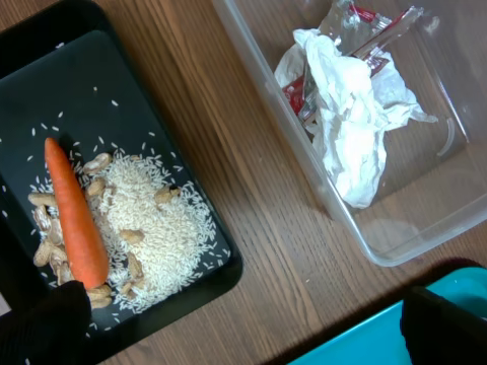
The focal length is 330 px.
For the black tray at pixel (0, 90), give the up-or-down offset from the gripper's boresight in the wrist image. -> In the gripper's frame, the black tray sits relative to its pointing line, up or down, at 1.9 cm up.
Distance from the jaw tips to the black tray along the approach axis? -> The forward distance from the fingertips along the approach axis to the black tray is 22.6 cm.
Estimate how far from the lens the carrot is. -> Looking through the camera, the carrot is about 28.1 cm away.
